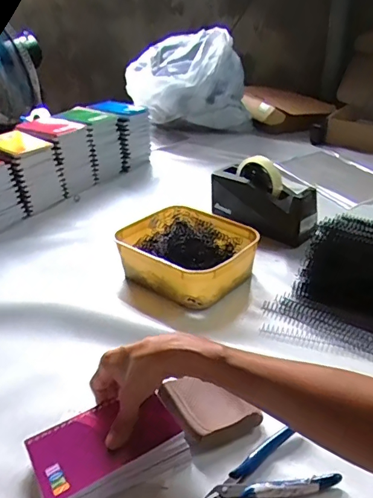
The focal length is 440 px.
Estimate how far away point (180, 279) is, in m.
0.648
